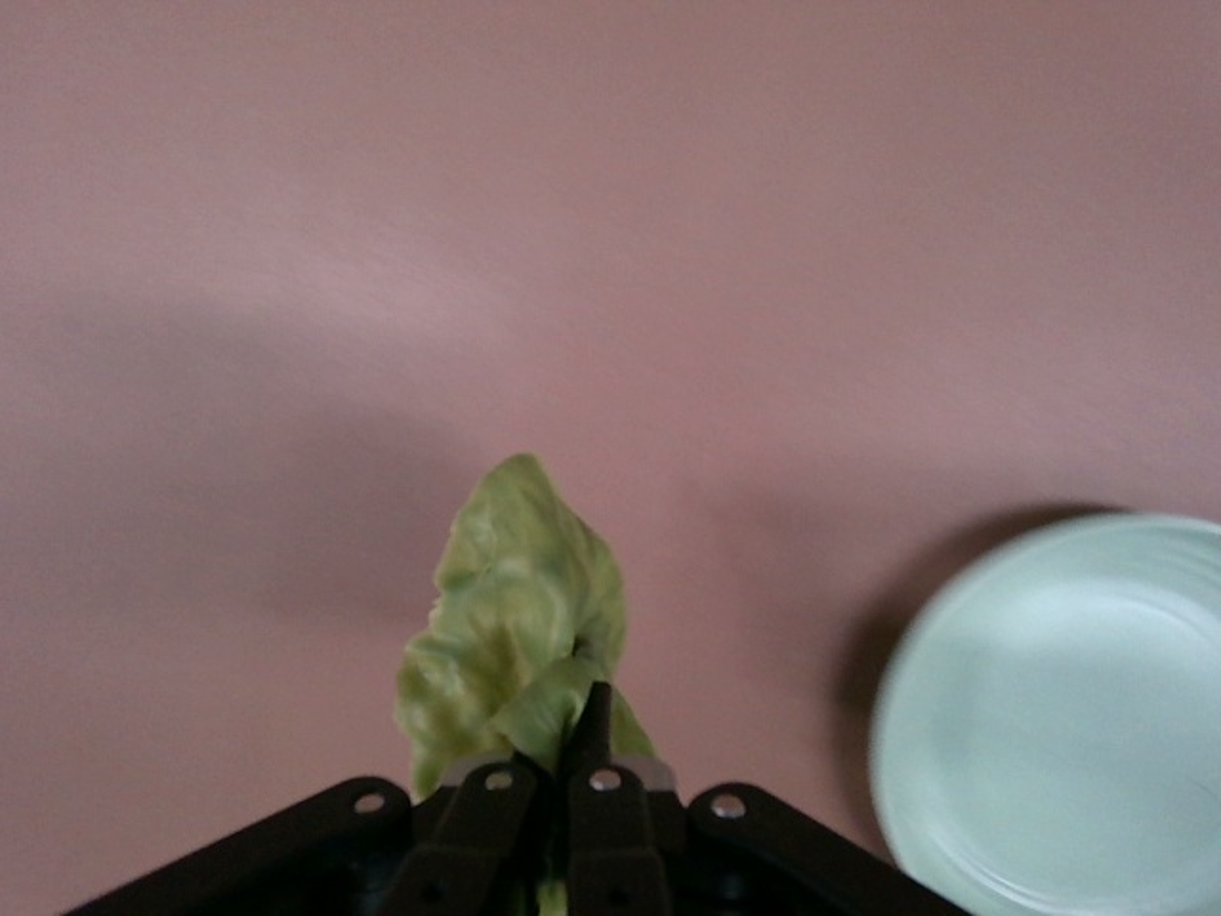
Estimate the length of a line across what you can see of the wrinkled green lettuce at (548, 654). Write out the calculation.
True size ≈ 4.1 cm
Edge pixels: (434, 611), (610, 678)
Size in the image = sqrt((610 - 434)^2 + (678 - 611)^2) = 188 px
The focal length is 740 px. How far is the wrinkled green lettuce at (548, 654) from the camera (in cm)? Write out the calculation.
Depth = focal length * true size / size in the image = 740 * 4.1 / 188 = 16.1 cm
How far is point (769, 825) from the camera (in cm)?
10.5
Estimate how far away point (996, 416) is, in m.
0.309
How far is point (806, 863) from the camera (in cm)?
9.7
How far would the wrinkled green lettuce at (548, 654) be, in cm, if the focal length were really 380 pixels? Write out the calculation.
Depth = focal length * true size / size in the image = 380 * 4.1 / 188 = 8.3 cm
